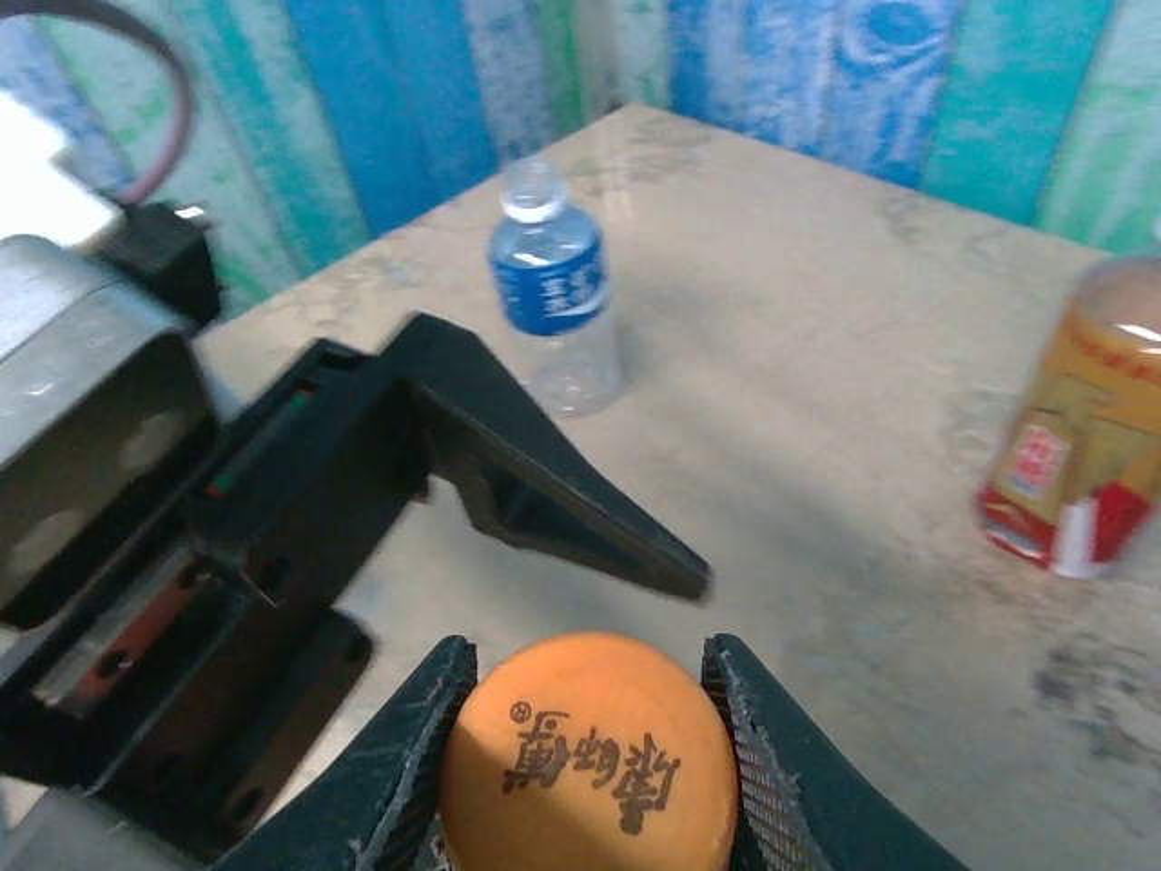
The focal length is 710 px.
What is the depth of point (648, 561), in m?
0.150
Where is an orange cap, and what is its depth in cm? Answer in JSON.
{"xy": [590, 753], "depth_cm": 7.0}
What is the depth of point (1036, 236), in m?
0.512
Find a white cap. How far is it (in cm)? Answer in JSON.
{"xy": [534, 198], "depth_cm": 36.2}
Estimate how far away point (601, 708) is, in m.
0.073
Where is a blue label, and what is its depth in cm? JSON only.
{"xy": [550, 300], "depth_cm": 38.3}
